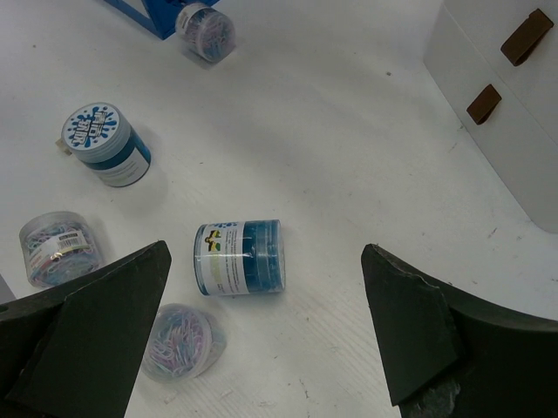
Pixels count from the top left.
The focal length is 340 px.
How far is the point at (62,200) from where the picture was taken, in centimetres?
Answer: Somewhere near 39.3cm.
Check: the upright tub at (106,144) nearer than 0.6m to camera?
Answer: yes
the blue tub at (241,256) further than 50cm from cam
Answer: no
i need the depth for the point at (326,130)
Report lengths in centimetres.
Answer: Close to 40.0cm.
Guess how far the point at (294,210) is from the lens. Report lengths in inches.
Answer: The point at (294,210) sits about 14.1in away.
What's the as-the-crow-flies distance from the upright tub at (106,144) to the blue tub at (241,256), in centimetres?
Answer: About 18.4cm.
